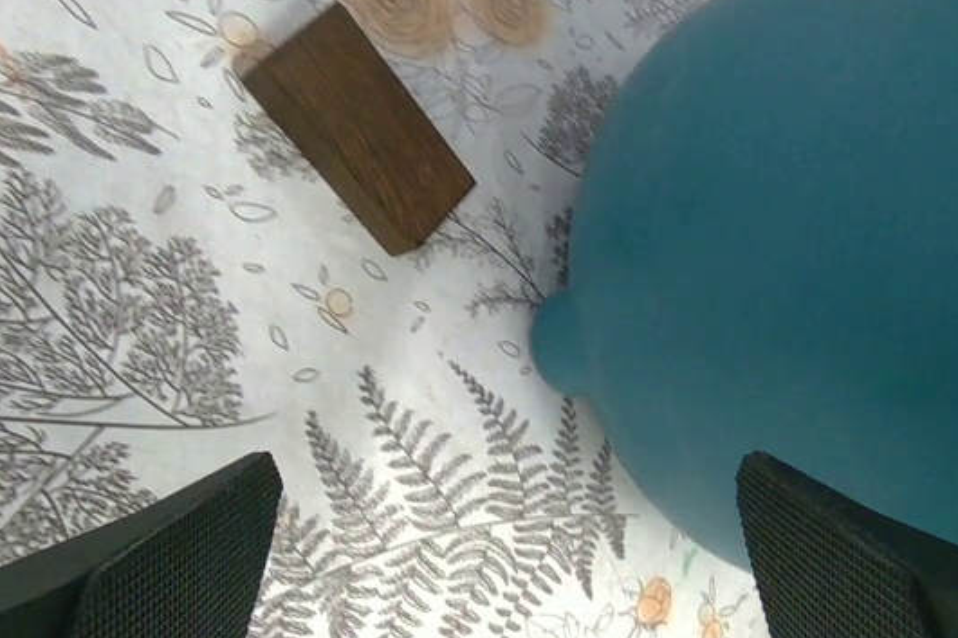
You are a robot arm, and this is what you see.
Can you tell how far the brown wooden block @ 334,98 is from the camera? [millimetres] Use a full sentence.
In camera coordinates, the brown wooden block @ 334,98 has a depth of 192 mm.
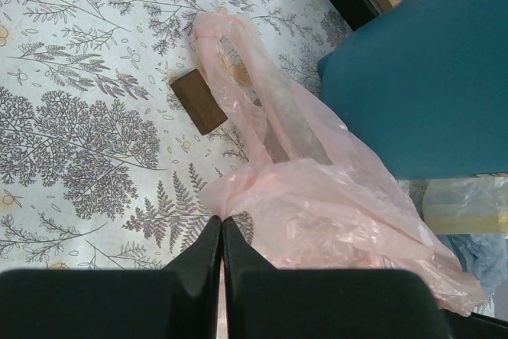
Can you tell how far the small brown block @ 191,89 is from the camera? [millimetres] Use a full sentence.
In camera coordinates, the small brown block @ 191,89 has a depth of 321 mm.
